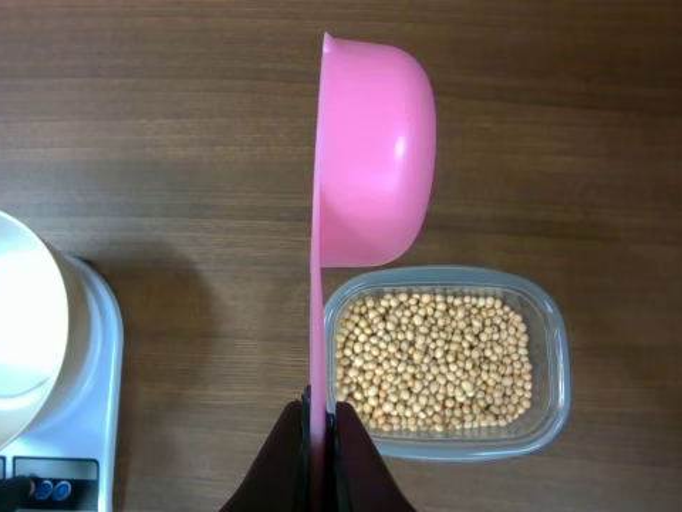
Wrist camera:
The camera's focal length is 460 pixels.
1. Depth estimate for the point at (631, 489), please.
~35 cm.
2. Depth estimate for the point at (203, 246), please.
~39 cm.
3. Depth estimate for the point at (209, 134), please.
~41 cm.
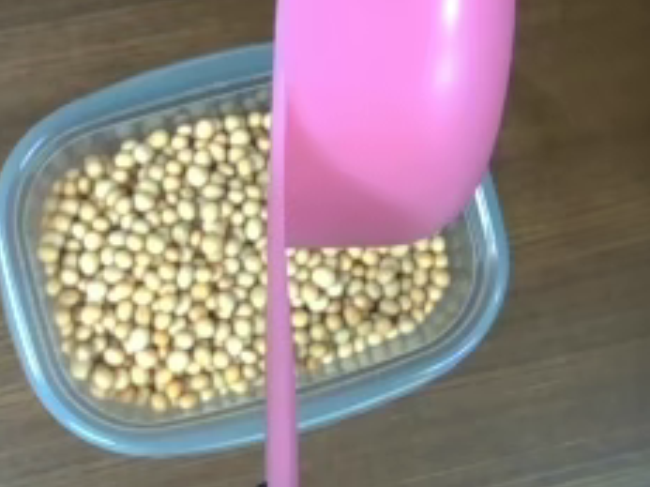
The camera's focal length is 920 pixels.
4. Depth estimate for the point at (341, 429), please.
~36 cm.
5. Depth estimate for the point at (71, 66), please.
~36 cm.
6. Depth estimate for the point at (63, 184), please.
~30 cm.
